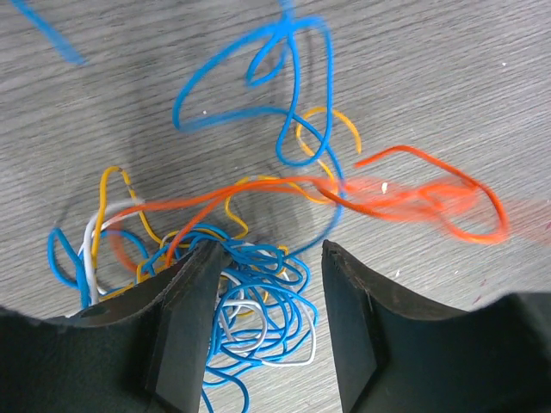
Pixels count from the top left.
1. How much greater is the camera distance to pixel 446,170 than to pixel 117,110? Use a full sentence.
Along the viewing axis, pixel 446,170 lies beyond pixel 117,110 by 0.062 m.
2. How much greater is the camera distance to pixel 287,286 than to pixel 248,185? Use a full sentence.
Along the viewing axis, pixel 287,286 lies beyond pixel 248,185 by 0.024 m.
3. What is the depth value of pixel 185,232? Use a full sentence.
The estimated depth of pixel 185,232 from the camera is 0.143 m.
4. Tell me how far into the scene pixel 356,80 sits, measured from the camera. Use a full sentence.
The estimated depth of pixel 356,80 from the camera is 0.141 m.
